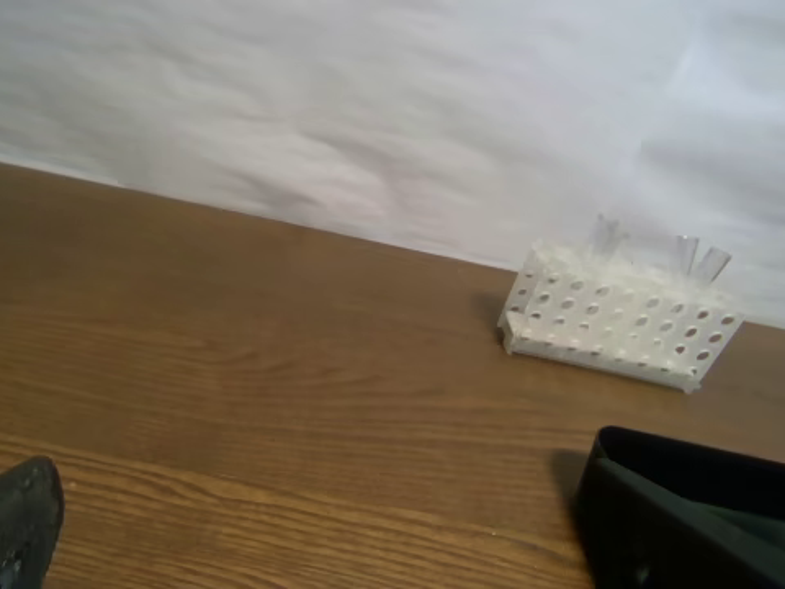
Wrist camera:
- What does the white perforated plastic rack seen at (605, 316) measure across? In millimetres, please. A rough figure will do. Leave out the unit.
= 94
